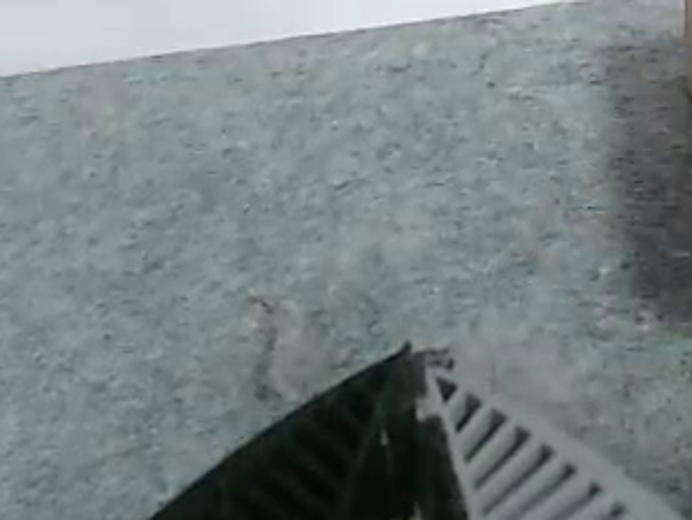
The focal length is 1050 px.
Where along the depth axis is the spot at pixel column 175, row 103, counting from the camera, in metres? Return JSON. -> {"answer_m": 0.453}
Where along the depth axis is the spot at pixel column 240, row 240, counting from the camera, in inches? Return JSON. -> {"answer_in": 14.4}
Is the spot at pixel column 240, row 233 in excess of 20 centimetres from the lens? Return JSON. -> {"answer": true}
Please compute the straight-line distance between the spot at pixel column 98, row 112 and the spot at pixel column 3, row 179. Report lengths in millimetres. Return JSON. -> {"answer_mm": 52}
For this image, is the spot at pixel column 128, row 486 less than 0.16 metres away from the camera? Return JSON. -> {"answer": false}
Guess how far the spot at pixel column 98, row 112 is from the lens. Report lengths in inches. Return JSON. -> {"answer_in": 18.2}
